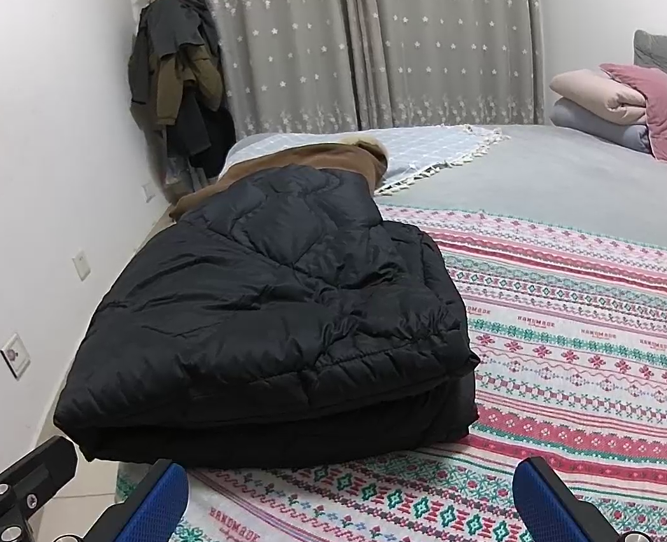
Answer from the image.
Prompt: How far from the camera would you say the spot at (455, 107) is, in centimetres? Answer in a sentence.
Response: From the viewpoint of this photo, the spot at (455, 107) is 244.1 centimetres away.

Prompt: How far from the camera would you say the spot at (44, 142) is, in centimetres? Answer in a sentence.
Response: From the viewpoint of this photo, the spot at (44, 142) is 117.1 centimetres away.

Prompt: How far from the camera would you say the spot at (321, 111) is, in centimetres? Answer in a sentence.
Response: From the viewpoint of this photo, the spot at (321, 111) is 233.4 centimetres away.

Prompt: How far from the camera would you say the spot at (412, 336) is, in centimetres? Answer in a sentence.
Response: From the viewpoint of this photo, the spot at (412, 336) is 20.9 centimetres away.

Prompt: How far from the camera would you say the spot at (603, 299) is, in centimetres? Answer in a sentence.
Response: From the viewpoint of this photo, the spot at (603, 299) is 35.9 centimetres away.

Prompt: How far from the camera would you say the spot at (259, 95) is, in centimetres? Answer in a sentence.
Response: From the viewpoint of this photo, the spot at (259, 95) is 222.2 centimetres away.

